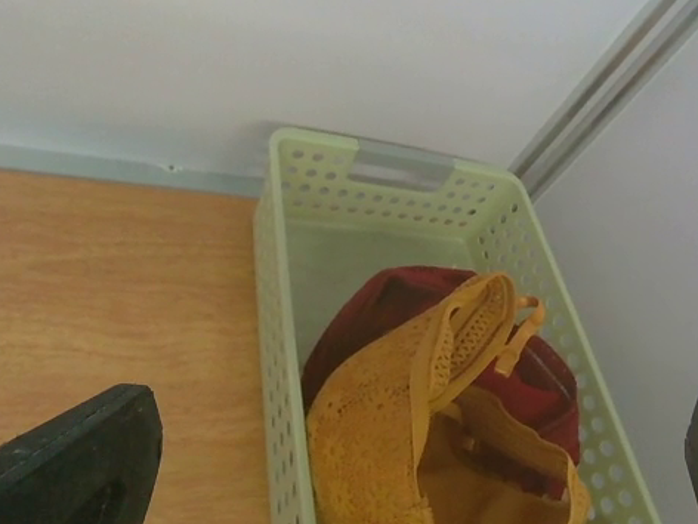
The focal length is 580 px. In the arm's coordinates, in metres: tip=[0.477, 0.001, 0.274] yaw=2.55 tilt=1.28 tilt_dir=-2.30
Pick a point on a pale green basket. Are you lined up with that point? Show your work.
Pale green basket: at (351, 207)
Where the gripper would land if lowered straight down: below the image
Error right in the image ≈ 0.041 m
Error up in the image ≈ 0.283 m
Image right, in the arm's axes = (cos(yaw), sin(yaw)) = (cos(2.55), sin(2.55)) = (-0.830, 0.558)
Image up, in the arm's axes = (-sin(yaw), cos(yaw)) = (-0.558, -0.830)
Move = error right * image right + error up * image up = 0.041 * (-0.830, 0.558) + 0.283 * (-0.558, -0.830) = (-0.192, -0.212) m
Goal = tip + move = (0.477, 0.001) + (-0.192, -0.212) = (0.285, -0.211) m
Length of the move = sqrt((-0.192)^2 + (-0.212)^2) = 0.286 m
Lined up (within 0.02 m)? 0.286 >= 0.02, so no
